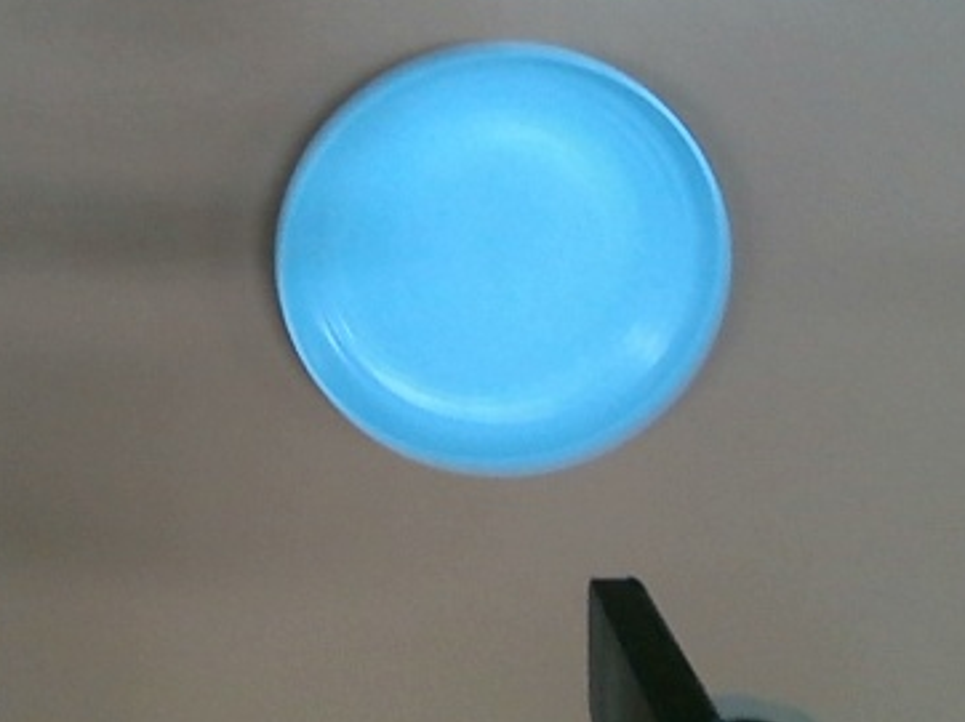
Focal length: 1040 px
Side of the blue plate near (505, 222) with respect to the end effector: left or right?
Answer: right
Gripper-frame vertical error to the blue plate?
Answer: up 23 mm
How far should the end effector advance along its axis to be level with the blue plate?
Answer: about 306 mm
